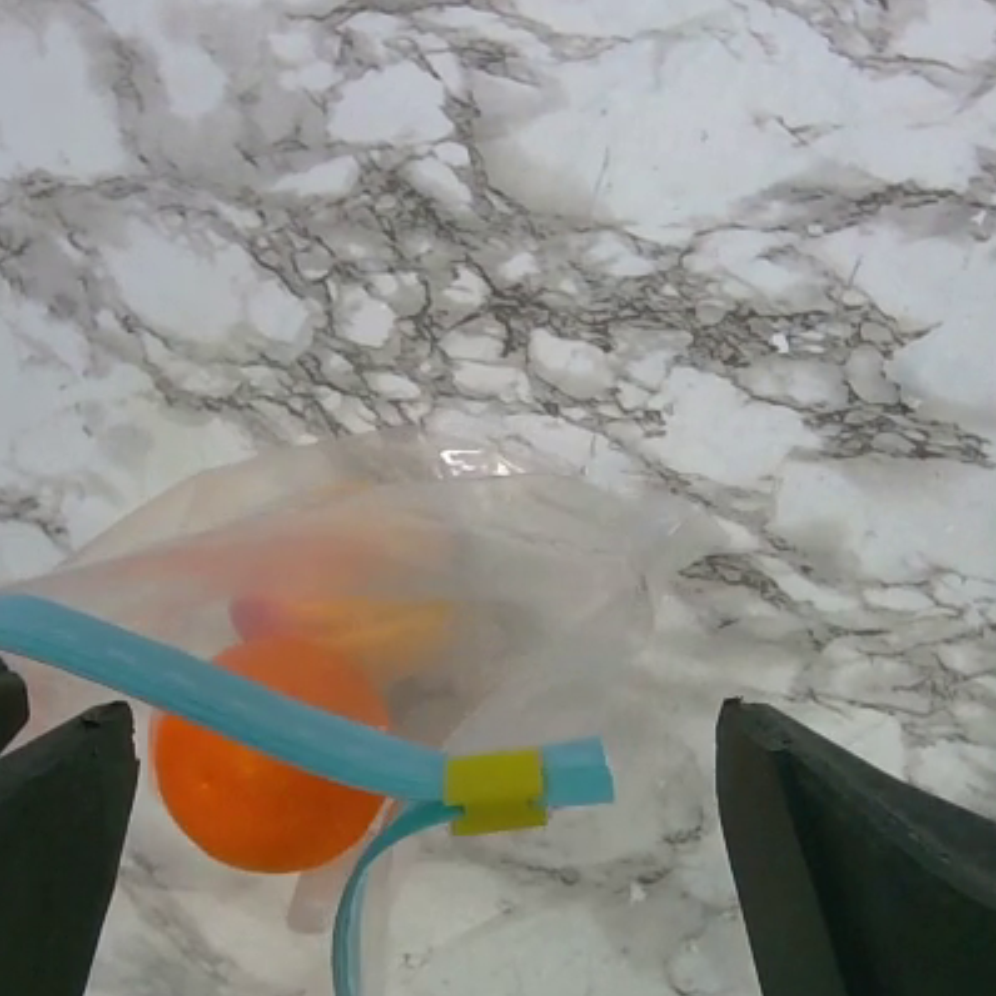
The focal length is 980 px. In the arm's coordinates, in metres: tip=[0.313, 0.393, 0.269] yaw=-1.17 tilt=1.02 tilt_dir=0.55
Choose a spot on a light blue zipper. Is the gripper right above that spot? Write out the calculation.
Light blue zipper: pixel (43, 631)
Going straight down, the gripper lands at: (437, 731)
Offset right in the image ≈ -0.055 m
Offset up in the image ≈ 0.016 m
Image right, in the arm's axes = (cos(yaw), sin(yaw)) = (cos(-1.17), sin(-1.17)) = (0.390, -0.921)
Image up, in the arm's axes = (-sin(yaw), cos(yaw)) = (0.921, 0.390)
Move = offset right × image right + offset up × image up = -0.055 × (0.390, -0.921) + 0.016 × (0.921, 0.390) = (-0.007, 0.057) m
Target = tip + move = (0.313, 0.393) + (-0.007, 0.057) = (0.306, 0.450) m
Distance to move = √((-0.007)² + 0.057²) = 0.057 m
Lined up (within 0.02 m)? 0.057 ≥ 0.02, so no
